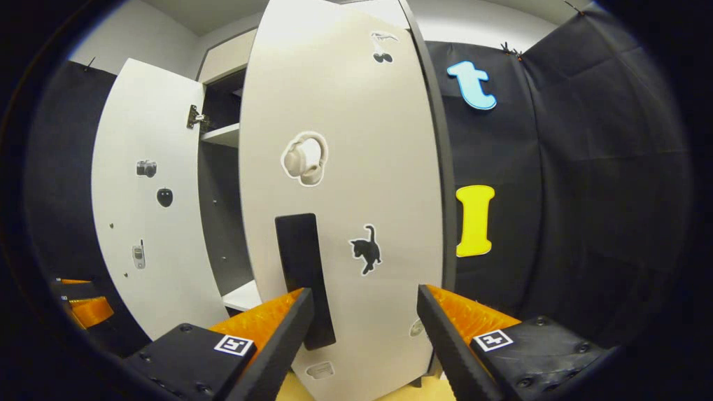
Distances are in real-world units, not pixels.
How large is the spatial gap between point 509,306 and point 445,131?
107.2 cm

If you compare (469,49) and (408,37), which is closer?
(408,37)

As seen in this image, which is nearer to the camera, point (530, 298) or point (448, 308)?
point (448, 308)

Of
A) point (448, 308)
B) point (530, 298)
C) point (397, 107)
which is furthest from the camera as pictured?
point (530, 298)

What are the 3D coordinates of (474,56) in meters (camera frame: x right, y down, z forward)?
(0.580, -0.794, 0.773)

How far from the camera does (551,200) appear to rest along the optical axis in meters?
0.701

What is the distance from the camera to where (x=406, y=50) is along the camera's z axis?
0.287 m

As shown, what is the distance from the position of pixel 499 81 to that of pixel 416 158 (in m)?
0.949

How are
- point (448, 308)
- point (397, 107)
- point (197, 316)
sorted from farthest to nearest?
point (197, 316), point (397, 107), point (448, 308)

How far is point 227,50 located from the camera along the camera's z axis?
35.0cm

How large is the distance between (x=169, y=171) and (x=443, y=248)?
1.686 ft

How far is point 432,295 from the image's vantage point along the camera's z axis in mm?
124

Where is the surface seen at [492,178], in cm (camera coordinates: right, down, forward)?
(55.1, -9.3, 79.1)

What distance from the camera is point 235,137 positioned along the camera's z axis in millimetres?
460

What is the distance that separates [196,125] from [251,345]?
1.678 feet

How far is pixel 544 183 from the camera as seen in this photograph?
745 millimetres

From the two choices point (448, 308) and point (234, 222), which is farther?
point (234, 222)

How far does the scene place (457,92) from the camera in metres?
0.786

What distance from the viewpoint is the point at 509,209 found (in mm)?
788

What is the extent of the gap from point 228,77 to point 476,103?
0.902 m

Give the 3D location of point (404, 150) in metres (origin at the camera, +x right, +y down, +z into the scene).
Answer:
(0.063, -0.072, 0.279)

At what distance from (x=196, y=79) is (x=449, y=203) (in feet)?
2.065

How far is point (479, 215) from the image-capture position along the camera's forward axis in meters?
0.805
